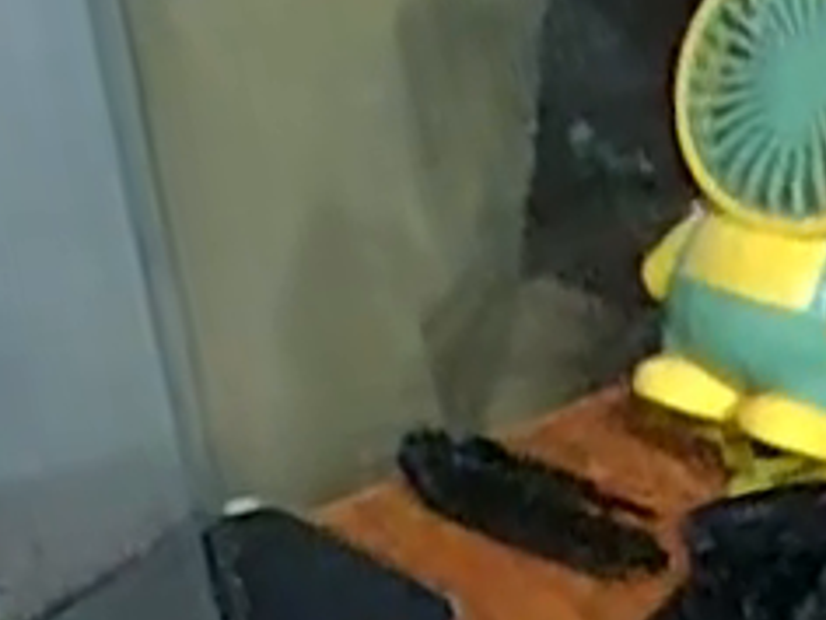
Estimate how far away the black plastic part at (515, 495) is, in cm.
53.3
